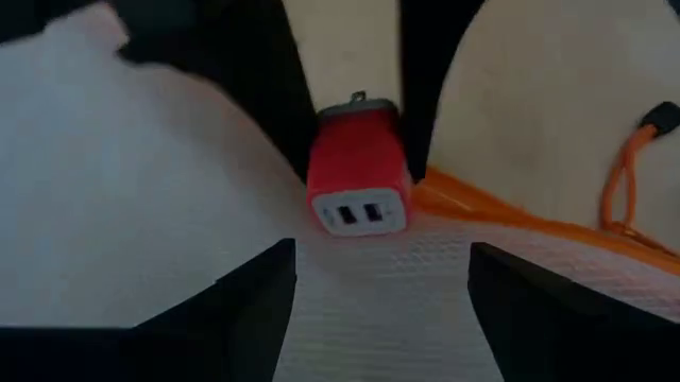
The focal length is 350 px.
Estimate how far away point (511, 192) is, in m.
0.151
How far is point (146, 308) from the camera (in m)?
0.135
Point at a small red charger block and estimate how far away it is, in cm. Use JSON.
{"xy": [359, 176], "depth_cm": 11.0}
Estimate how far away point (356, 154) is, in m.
0.114
